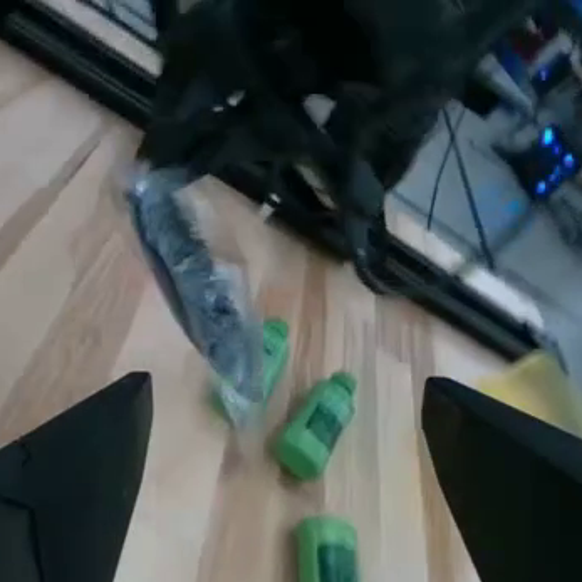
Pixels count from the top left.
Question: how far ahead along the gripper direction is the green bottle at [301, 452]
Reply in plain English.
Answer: The green bottle at [301, 452] is 20.7 cm ahead.

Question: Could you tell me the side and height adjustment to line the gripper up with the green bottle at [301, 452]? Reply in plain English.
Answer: Translate 3.3 cm right and 16.1 cm down.

